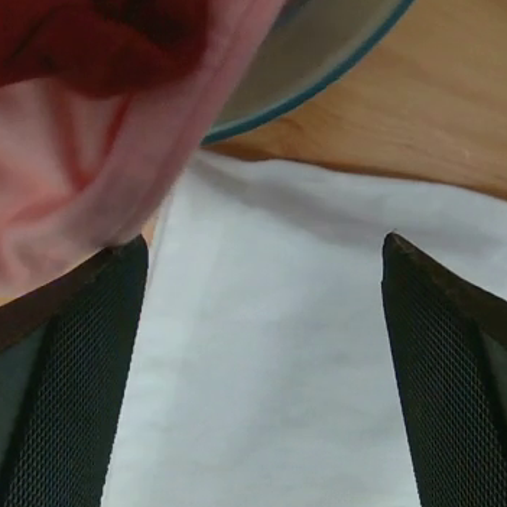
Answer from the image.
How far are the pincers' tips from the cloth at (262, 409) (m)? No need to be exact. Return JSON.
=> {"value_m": 0.12}
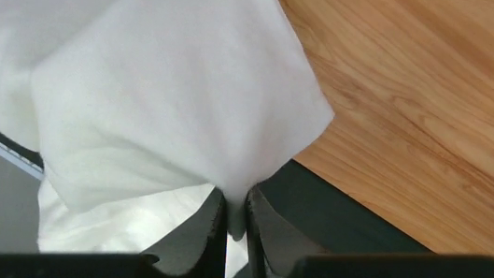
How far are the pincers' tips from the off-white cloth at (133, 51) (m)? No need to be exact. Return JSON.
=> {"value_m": 0.09}
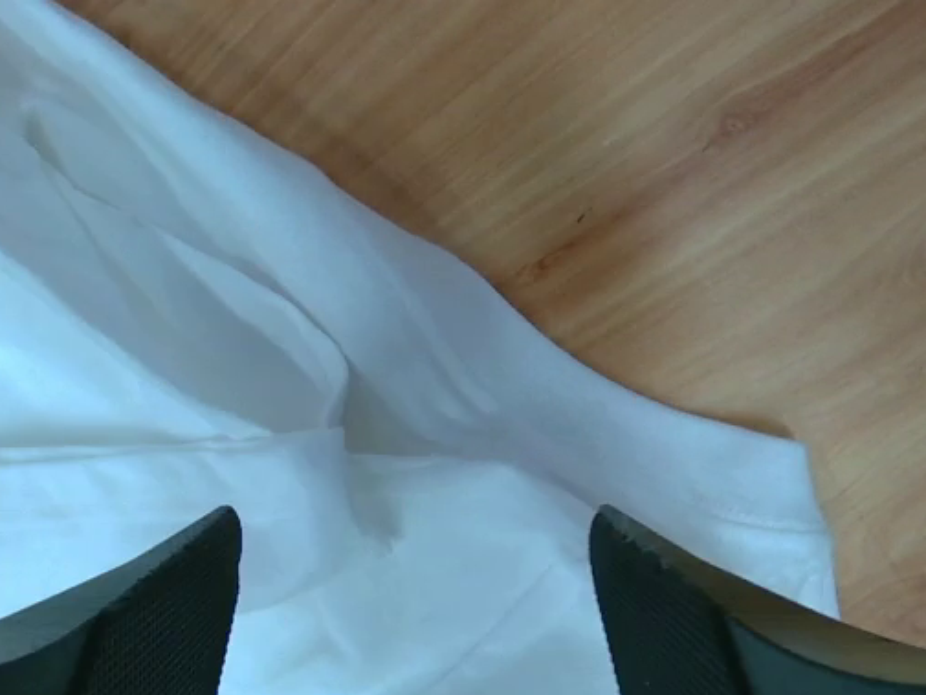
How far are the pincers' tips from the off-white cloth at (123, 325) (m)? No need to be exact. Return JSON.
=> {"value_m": 0.10}
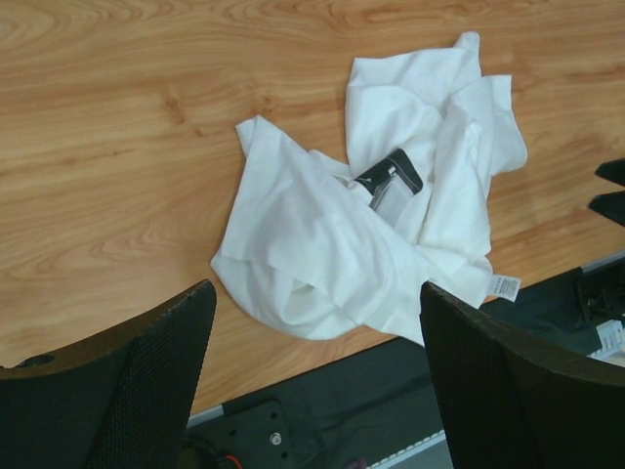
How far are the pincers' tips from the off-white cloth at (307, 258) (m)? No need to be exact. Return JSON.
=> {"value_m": 0.20}
